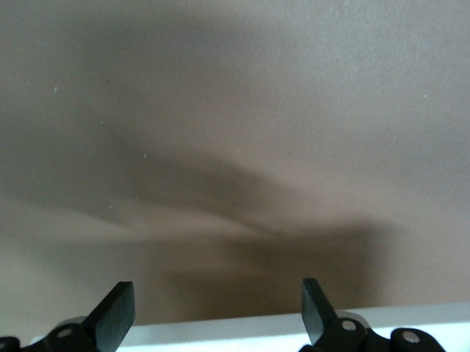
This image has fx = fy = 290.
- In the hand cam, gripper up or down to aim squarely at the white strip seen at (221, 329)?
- down
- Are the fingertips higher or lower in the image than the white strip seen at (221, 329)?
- higher
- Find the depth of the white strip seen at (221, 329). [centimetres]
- 15.9 cm
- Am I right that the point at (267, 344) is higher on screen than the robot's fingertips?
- no
